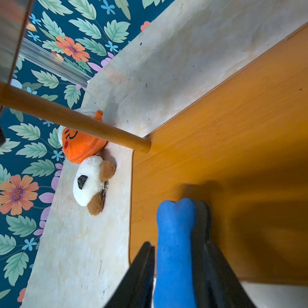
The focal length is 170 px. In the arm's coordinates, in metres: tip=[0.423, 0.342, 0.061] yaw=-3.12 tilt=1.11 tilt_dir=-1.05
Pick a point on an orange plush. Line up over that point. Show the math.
Orange plush: at (79, 145)
Spot straight below the gripper: (191, 249)
Error right in the picture ~ -0.215 m
Error up in the picture ~ 0.134 m
Picture right, in the arm's axes = (cos(yaw), sin(yaw)) = (cos(-3.12), sin(-3.12)) = (-1.000, -0.022)
Picture up, in the arm's axes = (-sin(yaw), cos(yaw)) = (0.022, -1.000)
Move = error right * picture right + error up * picture up = -0.215 * (-1.000, -0.022) + 0.134 * (0.022, -1.000) = (0.218, -0.129) m
Goal = tip + move = (0.423, 0.342) + (0.218, -0.129) = (0.641, 0.213) m
Length of the move = sqrt(0.218**2 + (-0.129)**2) = 0.253 m
Lined up already (within 0.02 m)? 0.253 >= 0.02, so no
